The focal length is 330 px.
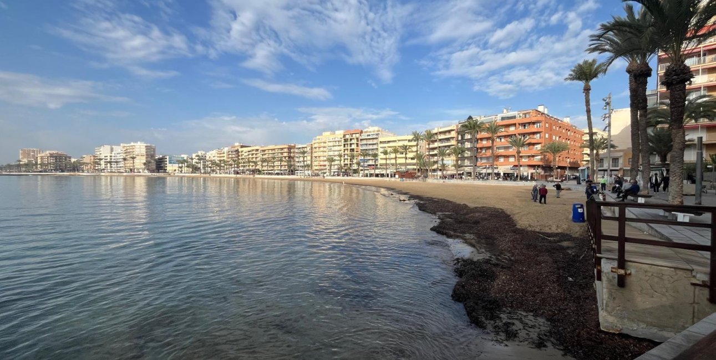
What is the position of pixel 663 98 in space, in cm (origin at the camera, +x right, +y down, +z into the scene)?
(4279, -1138, 4566)

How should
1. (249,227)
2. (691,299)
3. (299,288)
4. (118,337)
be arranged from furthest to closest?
(249,227) → (299,288) → (118,337) → (691,299)

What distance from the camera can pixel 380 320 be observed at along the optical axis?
296 inches

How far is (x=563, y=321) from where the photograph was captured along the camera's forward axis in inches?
276

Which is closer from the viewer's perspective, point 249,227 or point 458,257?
point 458,257

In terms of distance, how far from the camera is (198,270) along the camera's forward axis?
37.2 feet

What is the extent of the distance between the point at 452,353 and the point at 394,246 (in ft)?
28.5

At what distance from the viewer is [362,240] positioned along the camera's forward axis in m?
16.5

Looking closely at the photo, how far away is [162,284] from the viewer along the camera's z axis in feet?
32.6

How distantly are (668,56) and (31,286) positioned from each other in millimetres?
25065

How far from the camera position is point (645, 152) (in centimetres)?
2120

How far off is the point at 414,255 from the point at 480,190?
36.7 m

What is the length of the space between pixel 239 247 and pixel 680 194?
18302mm

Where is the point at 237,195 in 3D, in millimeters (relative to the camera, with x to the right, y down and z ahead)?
(-18339, 2324, 49688)

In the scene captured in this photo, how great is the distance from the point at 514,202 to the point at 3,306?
29.3 metres

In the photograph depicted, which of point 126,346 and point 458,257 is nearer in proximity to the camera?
point 126,346

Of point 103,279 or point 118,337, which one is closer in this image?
point 118,337

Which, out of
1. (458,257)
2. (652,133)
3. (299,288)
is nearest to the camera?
(299,288)

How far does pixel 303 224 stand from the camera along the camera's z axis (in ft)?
71.8

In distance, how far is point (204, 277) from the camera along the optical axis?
10.6 meters

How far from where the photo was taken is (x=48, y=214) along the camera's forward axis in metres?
26.4

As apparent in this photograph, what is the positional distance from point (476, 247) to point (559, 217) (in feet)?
23.8

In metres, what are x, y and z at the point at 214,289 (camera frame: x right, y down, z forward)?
(-4.16, 3.19, 9.44)
